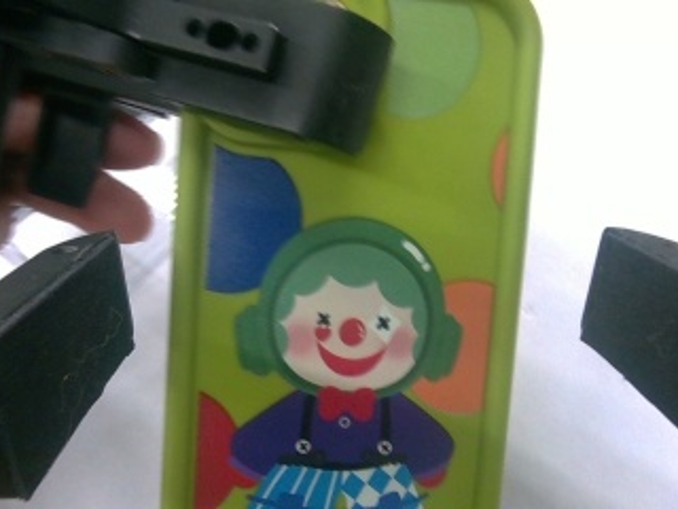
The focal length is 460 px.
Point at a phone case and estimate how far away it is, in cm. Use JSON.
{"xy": [350, 253], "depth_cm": 8.2}
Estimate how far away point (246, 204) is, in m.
0.080
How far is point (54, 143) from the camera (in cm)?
9.8
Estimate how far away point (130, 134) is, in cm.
10.9
